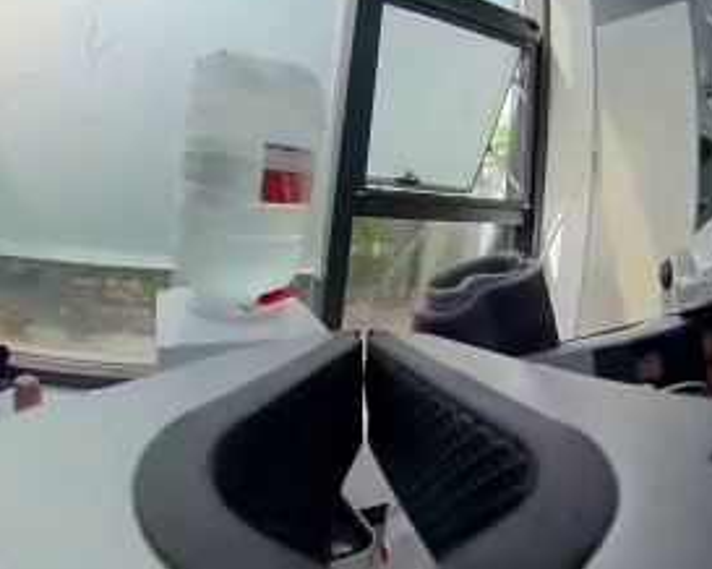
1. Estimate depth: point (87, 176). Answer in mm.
approximately 1037mm
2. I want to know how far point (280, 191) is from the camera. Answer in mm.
approximately 652mm
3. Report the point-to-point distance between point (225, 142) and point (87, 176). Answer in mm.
approximately 746mm
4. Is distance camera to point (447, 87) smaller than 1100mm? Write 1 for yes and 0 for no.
0
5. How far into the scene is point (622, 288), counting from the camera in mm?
approximately 1332mm
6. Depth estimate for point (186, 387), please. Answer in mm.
approximately 87mm
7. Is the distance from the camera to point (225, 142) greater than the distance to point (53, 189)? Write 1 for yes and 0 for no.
0
